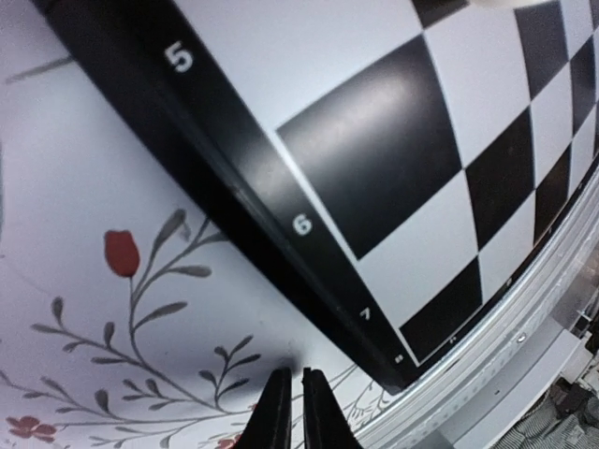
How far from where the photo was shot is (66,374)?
0.206 feet

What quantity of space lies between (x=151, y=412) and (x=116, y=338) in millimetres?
35

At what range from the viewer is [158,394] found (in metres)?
0.08

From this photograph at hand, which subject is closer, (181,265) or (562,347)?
(181,265)

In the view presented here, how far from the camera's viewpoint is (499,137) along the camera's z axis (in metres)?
0.06

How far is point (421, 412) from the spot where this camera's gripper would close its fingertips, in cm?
14.2

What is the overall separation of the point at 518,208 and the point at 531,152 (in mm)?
18

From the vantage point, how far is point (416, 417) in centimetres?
18.0

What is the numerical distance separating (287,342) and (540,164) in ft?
0.31

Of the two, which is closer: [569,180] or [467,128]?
[467,128]

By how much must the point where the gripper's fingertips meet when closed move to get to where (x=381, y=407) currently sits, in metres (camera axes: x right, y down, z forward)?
(0.044, 0.046, 0.049)

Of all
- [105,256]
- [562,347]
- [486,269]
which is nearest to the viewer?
[105,256]

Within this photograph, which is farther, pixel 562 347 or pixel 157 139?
pixel 562 347

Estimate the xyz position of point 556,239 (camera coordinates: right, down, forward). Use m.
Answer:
(0.167, 0.013, 0.159)

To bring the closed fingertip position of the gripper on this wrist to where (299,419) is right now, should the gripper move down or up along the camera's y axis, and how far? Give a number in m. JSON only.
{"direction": "down", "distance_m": 0.030}

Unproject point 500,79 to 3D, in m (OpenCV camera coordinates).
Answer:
(0.046, -0.032, 0.057)

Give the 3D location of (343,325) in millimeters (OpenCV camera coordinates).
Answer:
(10, 24, 69)

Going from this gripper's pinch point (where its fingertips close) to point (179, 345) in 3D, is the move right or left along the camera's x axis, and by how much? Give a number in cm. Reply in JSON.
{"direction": "left", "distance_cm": 3.0}

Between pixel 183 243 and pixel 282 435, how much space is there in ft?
0.16

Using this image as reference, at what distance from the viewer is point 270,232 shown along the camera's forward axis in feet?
0.17

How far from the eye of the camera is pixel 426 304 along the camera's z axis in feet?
0.26

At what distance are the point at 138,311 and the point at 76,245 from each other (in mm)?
21

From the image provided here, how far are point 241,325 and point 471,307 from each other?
0.248 feet

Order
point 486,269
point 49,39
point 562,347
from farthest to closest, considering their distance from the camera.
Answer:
point 562,347, point 486,269, point 49,39

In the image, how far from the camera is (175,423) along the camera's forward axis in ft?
0.28

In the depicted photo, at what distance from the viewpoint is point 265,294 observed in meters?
0.08

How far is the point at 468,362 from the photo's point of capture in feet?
0.57
